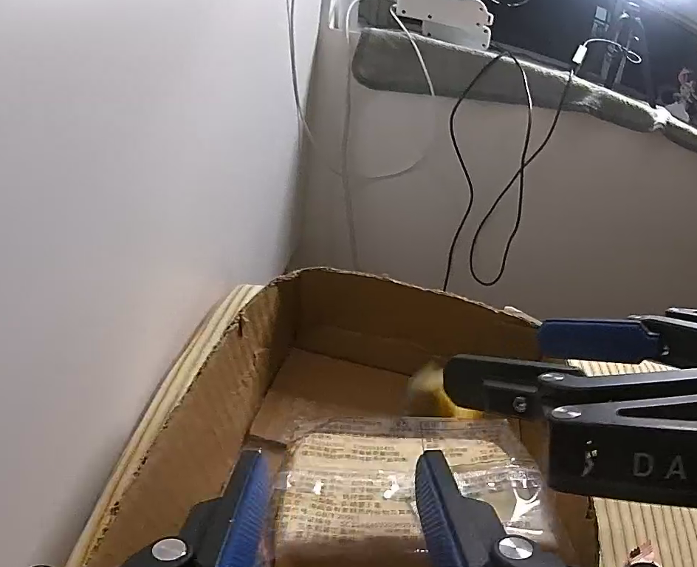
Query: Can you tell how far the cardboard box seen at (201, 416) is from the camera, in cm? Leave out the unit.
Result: 18.8
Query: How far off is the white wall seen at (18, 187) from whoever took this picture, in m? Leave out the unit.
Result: 0.130
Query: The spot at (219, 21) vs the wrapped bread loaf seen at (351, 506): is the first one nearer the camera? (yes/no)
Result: No.
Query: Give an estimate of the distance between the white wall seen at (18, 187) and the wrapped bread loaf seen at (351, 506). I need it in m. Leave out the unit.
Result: 0.170
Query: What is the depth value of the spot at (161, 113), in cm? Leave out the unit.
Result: 22.7
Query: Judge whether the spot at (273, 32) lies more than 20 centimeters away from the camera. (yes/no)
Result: Yes.
